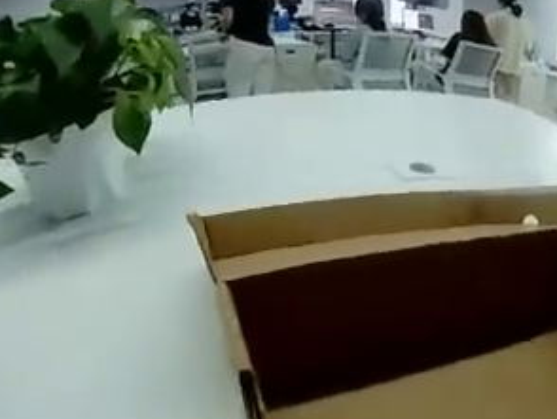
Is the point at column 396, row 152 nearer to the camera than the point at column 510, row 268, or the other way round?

point at column 510, row 268

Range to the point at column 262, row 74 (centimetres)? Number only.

272.1

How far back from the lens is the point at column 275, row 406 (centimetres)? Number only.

22.4

